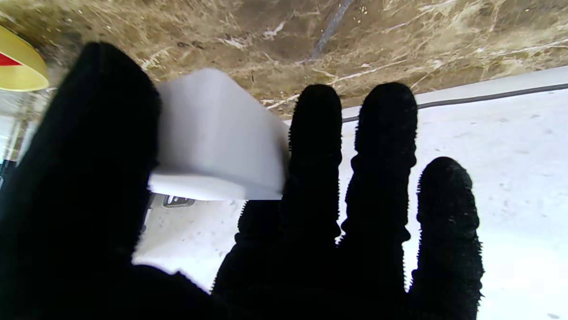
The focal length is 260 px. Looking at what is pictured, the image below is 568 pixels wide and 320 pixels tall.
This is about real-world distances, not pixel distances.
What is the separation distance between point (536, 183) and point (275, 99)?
1.151ft

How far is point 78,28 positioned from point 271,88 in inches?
9.21

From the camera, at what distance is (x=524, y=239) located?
25.1cm

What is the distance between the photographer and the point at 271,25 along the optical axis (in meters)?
0.277

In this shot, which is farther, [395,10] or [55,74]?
[55,74]

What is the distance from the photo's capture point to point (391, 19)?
0.266m

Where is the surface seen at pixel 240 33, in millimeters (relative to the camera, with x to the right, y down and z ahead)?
(-48, -139, 288)

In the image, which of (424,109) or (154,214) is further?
(154,214)

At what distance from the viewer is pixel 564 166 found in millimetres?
262

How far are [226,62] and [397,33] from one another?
207 millimetres

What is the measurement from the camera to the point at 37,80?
0.305m

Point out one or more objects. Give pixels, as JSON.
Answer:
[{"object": "lid", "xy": [217, 138]}]

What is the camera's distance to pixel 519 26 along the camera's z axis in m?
0.260

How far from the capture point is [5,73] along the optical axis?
307 millimetres

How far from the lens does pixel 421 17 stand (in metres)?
0.261

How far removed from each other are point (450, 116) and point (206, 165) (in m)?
0.384

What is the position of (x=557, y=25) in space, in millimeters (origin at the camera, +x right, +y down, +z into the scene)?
(285, -140, 254)

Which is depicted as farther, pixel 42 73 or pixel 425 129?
pixel 425 129
